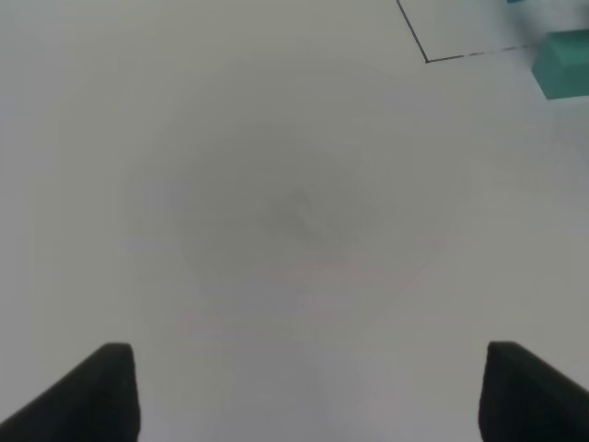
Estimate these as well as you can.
Operator: checking depth order, the loose teal cube @ (562, 63) or the surface at (172, 279) nearer the camera?
Robot: surface at (172, 279)
Operator: From where this photo was taken, how far away is the surface at (455, 114) in mm? Just the number.
Robot: 478
Operator: From where the camera stands, is the surface at (258, 387) or the surface at (191, 132) closer?
Robot: surface at (258, 387)
Operator: Range to the surface at (237, 393) in mm? Just the number.
Robot: 350
